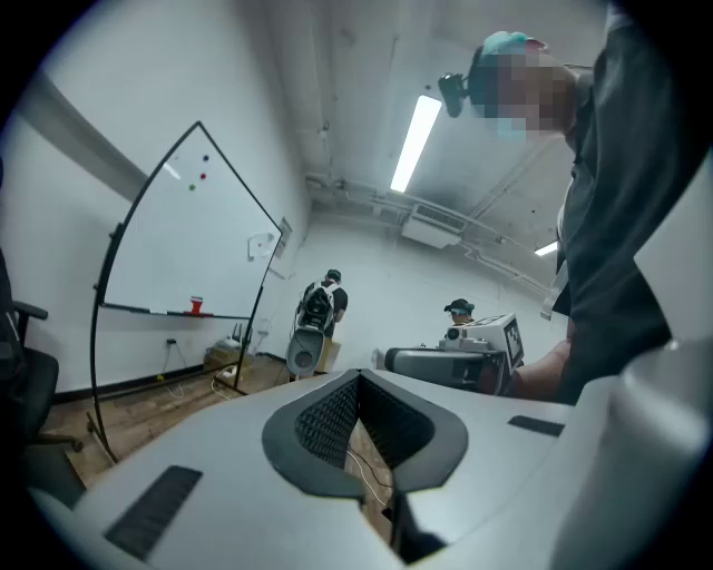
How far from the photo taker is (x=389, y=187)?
237.6 cm

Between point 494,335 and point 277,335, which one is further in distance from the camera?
point 277,335

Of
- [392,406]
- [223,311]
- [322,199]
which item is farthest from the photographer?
[322,199]

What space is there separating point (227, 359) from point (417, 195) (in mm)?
3456

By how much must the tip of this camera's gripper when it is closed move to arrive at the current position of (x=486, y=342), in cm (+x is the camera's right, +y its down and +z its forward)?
(14.6, 1.4, 5.8)

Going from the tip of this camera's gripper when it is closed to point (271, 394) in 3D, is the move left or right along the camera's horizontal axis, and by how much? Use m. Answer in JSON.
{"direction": "left", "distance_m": 0.051}

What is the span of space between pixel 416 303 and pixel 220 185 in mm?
3153

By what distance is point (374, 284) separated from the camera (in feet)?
10.060

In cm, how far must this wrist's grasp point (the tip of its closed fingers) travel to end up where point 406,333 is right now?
308.7

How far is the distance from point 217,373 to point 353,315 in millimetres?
2155

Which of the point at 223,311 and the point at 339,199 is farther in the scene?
the point at 339,199

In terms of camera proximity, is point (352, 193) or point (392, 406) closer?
point (392, 406)

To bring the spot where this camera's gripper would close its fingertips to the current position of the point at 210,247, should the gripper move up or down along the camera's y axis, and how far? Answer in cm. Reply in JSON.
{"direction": "up", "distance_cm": 29.4}

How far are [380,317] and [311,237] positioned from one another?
78.88 inches

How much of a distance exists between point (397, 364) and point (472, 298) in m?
3.863

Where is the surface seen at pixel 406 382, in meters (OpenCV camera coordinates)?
(0.028, 0.056, 0.088)

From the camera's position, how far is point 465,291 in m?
3.184

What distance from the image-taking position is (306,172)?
2.371 meters

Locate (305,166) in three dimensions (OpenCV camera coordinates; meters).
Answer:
(-0.828, -1.909, 2.279)

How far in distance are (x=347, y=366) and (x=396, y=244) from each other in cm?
248.6

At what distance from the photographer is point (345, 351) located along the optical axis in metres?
2.812

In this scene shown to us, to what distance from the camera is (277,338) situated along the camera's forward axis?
2.700 m

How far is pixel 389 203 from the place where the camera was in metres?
2.728

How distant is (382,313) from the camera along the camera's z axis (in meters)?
2.989

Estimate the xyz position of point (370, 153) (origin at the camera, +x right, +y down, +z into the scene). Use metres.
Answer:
(0.167, -1.787, 1.902)

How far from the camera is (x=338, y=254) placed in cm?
310.2

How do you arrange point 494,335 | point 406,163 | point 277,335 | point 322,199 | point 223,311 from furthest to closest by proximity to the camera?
point 322,199, point 277,335, point 406,163, point 223,311, point 494,335
